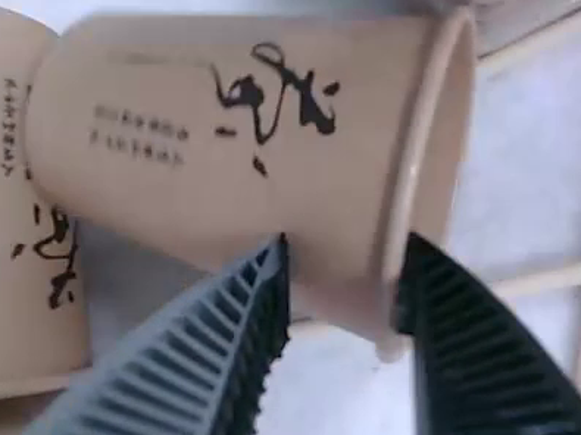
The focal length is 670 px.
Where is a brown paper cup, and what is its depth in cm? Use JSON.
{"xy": [199, 134], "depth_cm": 12.8}
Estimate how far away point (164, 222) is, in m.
0.13
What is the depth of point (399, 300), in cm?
11.6
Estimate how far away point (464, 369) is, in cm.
9.5
